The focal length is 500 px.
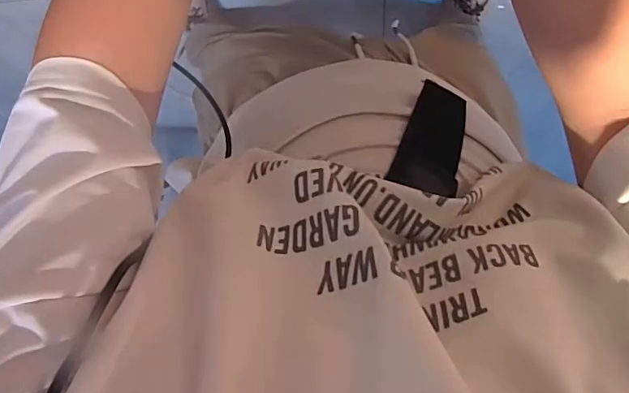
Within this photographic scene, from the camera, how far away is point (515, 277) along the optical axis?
0.250 m

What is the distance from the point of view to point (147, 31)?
10.95 inches

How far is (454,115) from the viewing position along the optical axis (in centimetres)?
37.0

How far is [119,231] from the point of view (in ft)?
0.768

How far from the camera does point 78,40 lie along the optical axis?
10.28 inches
